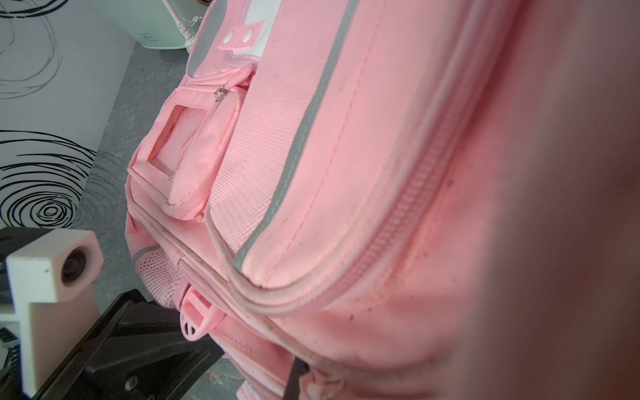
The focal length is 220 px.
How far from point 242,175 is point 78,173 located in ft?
1.91

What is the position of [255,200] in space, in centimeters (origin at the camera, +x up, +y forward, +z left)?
(0.1, 11.0, 2.9)

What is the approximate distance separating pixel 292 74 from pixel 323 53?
0.069 ft

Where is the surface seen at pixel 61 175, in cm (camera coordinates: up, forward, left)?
(5.2, 45.9, 52.1)

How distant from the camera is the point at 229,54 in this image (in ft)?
0.57

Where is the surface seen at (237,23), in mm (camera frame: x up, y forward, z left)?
(129, 173, 60)

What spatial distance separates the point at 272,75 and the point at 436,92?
10.2 cm

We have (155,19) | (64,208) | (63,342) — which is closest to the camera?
(63,342)

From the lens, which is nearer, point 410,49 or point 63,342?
point 410,49

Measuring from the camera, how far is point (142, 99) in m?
0.40

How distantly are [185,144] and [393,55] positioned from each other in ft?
0.59

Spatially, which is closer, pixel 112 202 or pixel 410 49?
pixel 410 49

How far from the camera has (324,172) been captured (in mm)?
74

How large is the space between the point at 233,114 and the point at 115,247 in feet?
1.23

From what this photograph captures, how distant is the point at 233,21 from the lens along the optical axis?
6.96 inches

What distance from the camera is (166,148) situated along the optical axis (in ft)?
0.64

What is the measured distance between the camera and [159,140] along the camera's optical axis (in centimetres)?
21.1

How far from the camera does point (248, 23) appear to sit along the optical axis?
151 mm

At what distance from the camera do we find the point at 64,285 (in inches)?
4.27

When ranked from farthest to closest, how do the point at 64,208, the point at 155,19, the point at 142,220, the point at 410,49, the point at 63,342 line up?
1. the point at 64,208
2. the point at 155,19
3. the point at 142,220
4. the point at 63,342
5. the point at 410,49

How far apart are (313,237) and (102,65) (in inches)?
26.31

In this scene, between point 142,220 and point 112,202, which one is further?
point 112,202

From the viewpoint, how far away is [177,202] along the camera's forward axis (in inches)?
6.32
